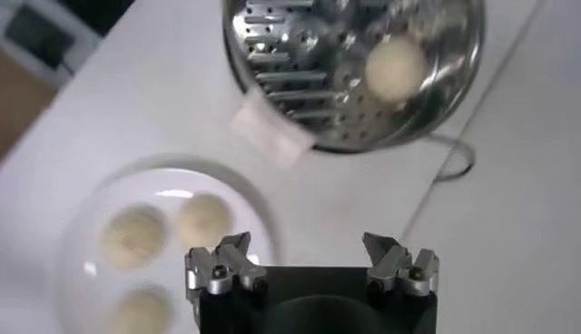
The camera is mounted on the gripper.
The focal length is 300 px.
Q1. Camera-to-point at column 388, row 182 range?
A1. About 525 mm

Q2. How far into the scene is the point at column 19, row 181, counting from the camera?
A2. About 417 mm

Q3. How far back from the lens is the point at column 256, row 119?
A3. About 480 mm

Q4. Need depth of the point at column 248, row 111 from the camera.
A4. About 479 mm

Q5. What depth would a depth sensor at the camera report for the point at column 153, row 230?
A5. About 444 mm

